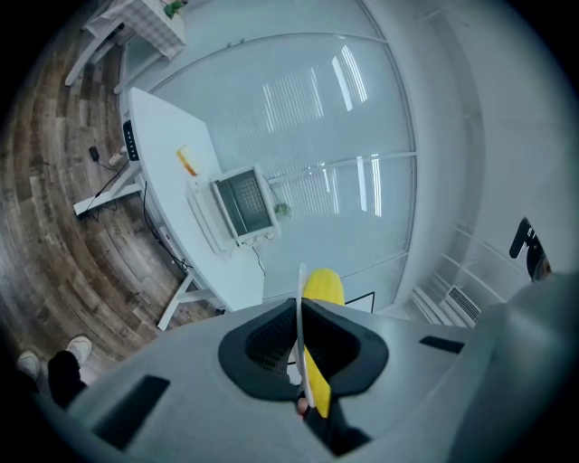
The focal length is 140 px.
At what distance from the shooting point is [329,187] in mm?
996

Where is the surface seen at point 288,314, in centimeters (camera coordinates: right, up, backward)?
(-0.3, -5.7, -8.5)

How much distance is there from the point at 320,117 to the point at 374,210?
88.2 centimetres

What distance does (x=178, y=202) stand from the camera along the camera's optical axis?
0.396 metres

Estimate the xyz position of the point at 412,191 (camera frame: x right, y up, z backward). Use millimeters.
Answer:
(1201, 409, -1081)

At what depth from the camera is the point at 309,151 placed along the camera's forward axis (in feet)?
2.850

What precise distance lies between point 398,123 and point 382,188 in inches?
24.04

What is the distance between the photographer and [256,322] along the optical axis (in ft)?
0.217

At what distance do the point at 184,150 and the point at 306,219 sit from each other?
2.945 feet

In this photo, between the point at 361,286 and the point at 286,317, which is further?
the point at 361,286

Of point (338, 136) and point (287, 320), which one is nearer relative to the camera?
point (287, 320)

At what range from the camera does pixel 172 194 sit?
36.9 centimetres

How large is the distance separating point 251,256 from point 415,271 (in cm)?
229.1

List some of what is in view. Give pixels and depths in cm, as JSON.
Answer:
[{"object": "corn cob", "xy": [323, 290], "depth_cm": 12.9}]

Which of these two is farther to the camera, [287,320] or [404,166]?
[404,166]

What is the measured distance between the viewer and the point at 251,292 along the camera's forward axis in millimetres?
755

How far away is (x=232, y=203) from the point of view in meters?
0.703

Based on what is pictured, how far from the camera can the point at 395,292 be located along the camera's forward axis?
1763 millimetres
